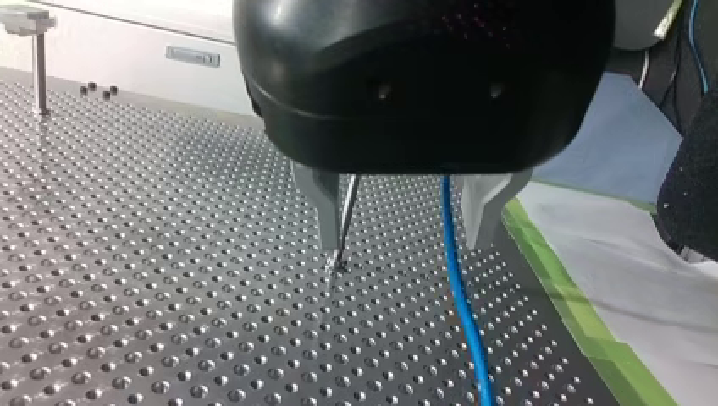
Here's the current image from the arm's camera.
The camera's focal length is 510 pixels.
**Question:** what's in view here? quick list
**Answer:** gripper, perforated metal table, metal posts, blue cable, green tape

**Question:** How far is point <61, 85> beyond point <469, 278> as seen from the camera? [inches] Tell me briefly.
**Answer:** by 9.1 in

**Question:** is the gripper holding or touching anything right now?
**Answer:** nothing clearly gripped; a thin metal rod is by the left finger

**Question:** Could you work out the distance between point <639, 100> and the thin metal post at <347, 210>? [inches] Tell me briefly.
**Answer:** ~40.3 in

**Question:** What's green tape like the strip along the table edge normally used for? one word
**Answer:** masking

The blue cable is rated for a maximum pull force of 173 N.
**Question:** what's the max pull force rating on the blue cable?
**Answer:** 173 N

